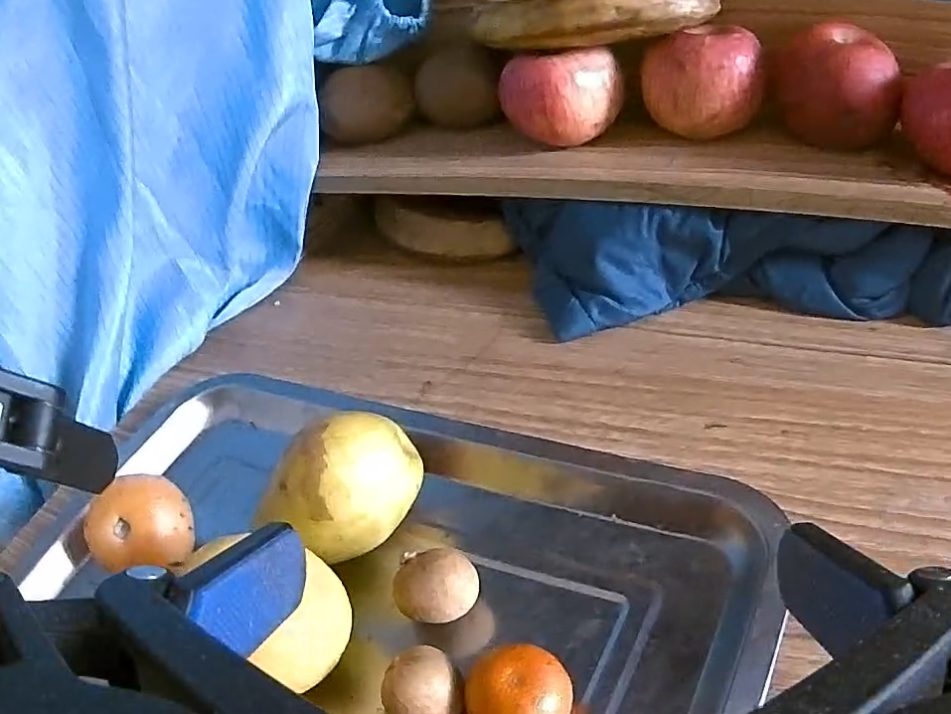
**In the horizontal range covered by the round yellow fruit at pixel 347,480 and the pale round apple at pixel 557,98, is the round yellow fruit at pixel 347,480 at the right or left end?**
Left.

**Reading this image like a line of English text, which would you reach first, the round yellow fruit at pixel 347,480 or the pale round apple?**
The round yellow fruit.

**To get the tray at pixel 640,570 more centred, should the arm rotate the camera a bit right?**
Yes.

